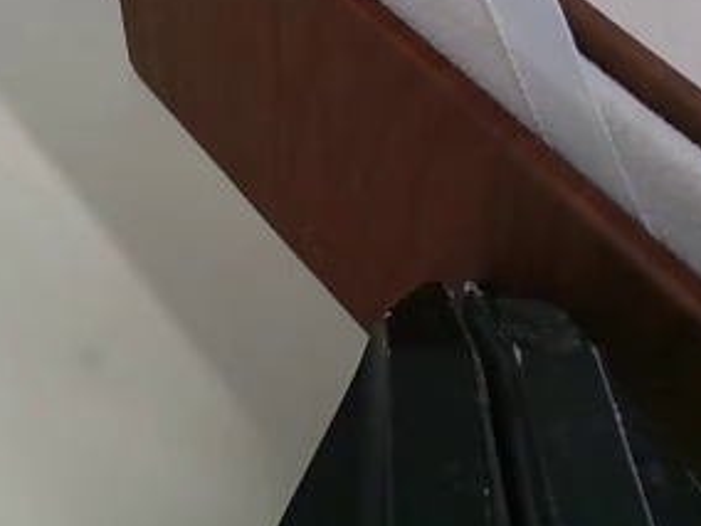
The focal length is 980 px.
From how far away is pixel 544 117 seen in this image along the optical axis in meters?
0.086

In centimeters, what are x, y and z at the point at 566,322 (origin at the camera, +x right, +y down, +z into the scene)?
(1.9, 0.5, 8.8)

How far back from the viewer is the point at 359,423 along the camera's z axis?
69 millimetres

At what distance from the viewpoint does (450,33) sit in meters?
0.093

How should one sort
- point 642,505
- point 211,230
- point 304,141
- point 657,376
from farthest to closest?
point 211,230, point 304,141, point 657,376, point 642,505

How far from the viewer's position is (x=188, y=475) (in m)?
0.128

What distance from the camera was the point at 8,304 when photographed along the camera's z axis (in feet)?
0.471

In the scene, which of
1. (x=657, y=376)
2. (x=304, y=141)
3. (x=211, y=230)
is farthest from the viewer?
(x=211, y=230)

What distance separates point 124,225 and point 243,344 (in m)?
0.029

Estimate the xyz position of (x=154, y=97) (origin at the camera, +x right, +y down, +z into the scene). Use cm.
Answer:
(-3.4, -2.9, 16.8)

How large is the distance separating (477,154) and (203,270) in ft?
0.214

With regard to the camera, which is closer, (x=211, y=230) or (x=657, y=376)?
(x=657, y=376)

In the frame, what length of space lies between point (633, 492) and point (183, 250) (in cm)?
9.6

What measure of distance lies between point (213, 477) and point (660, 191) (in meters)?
0.073

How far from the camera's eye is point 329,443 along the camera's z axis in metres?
0.071

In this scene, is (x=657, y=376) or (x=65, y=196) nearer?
(x=657, y=376)

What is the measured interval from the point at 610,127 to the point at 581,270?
0.044 ft

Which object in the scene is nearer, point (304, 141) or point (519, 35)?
point (519, 35)

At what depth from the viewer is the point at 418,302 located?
9.0 cm

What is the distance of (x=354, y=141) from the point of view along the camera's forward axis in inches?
4.44

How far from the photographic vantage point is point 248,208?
0.506ft

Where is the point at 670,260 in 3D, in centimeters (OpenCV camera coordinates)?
(2.7, 0.0, 8.1)
